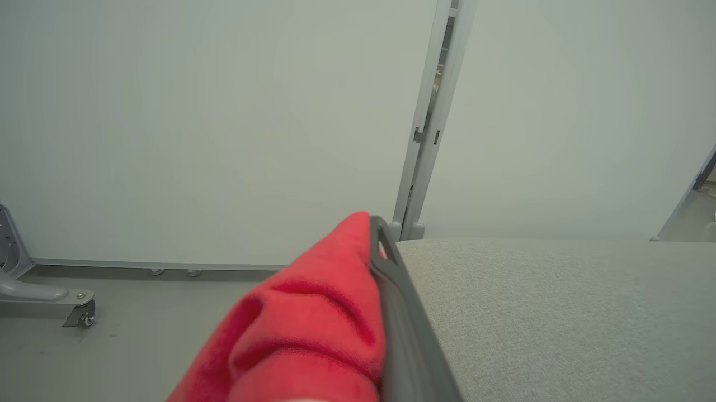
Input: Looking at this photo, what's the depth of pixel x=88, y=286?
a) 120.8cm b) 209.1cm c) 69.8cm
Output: c
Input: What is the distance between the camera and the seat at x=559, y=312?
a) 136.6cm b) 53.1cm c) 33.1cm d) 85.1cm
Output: c
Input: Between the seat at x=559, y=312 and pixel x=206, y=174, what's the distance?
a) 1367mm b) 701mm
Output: b
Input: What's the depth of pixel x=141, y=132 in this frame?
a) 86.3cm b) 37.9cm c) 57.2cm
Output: c
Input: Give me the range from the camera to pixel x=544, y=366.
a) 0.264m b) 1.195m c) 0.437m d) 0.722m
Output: a
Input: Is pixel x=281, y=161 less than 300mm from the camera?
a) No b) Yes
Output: a
